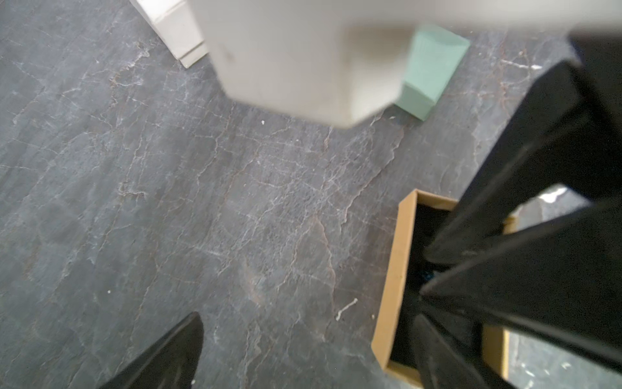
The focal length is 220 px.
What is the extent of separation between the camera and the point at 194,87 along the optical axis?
0.164 meters

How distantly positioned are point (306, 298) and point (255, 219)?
5.3 centimetres

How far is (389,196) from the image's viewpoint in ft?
0.439

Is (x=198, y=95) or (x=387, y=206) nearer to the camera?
(x=387, y=206)

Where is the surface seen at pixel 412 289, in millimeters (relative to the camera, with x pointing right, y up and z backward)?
(55, -47, -117)

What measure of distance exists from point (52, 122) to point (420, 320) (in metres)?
0.272

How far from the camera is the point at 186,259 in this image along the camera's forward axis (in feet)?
0.438

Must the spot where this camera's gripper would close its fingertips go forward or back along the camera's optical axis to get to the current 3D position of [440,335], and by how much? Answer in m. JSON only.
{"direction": "back", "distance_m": 0.017}

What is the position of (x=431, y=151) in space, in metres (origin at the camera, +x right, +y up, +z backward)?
(0.078, 0.026, -0.139)

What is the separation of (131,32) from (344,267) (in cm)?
24.5

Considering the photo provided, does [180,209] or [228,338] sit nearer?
[228,338]

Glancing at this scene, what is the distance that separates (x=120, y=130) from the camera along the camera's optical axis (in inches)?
6.29

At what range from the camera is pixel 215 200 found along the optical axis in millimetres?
142

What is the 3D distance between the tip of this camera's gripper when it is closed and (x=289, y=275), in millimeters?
34

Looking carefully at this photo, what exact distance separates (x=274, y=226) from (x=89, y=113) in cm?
16.7

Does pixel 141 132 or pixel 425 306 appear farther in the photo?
pixel 141 132

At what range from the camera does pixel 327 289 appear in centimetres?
12.4

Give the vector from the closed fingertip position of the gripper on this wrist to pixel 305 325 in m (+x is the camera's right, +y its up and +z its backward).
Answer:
(-0.002, -0.016, -0.025)

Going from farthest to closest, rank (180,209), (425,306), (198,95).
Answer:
(198,95) → (180,209) → (425,306)

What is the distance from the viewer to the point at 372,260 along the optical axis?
12.6cm

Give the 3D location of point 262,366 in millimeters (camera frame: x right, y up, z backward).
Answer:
(-25, -86, -117)

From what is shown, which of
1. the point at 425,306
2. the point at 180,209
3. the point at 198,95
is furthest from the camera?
the point at 198,95

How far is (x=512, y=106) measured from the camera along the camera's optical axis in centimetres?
14.3

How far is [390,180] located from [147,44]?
0.216 meters

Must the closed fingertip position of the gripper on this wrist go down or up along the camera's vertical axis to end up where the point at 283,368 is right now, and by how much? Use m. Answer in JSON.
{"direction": "down", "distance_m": 0.036}

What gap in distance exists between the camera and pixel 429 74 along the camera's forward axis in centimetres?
13.3

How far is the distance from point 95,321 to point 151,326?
0.116 ft
